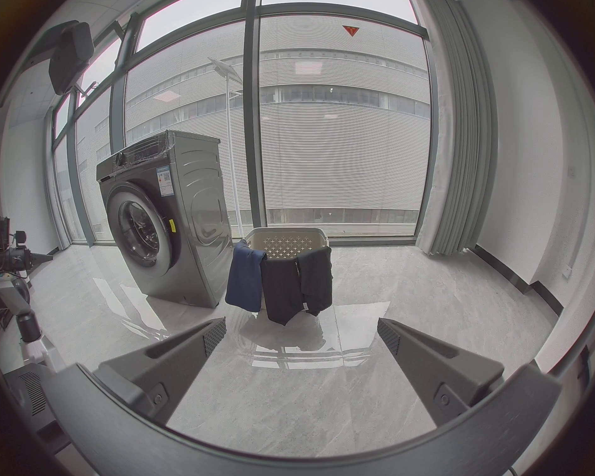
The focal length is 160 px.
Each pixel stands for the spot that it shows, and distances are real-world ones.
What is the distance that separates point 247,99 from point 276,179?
0.615 meters

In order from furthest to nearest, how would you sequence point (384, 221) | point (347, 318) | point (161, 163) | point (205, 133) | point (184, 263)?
point (384, 221) → point (205, 133) → point (347, 318) → point (184, 263) → point (161, 163)

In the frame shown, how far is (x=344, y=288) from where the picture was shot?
915 mm

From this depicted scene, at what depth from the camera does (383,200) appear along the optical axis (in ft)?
4.231

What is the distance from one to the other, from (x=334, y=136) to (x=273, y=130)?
457 millimetres

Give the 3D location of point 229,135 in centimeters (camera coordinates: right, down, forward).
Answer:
(-50.9, -76.8, 104.6)

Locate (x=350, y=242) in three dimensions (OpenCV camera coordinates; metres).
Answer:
(0.457, 0.039, 1.371)

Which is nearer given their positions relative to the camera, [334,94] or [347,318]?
[347,318]

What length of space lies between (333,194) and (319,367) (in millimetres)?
1158

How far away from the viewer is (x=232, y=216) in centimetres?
134.9

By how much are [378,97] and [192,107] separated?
1.459m

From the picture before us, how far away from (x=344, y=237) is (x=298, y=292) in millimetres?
912

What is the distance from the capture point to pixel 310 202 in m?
1.313

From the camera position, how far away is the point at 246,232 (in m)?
1.412

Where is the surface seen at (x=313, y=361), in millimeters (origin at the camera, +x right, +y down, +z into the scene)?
(62, 477, 537)

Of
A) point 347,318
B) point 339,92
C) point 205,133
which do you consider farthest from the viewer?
point 205,133

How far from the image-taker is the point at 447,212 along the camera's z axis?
3.203 feet

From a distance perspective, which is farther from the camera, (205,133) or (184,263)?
(205,133)

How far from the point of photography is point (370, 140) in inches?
42.79

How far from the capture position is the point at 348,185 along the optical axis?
124.8 cm

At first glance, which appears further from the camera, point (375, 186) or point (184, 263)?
point (375, 186)

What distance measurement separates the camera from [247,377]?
18.54 inches

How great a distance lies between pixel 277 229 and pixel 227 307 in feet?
1.607
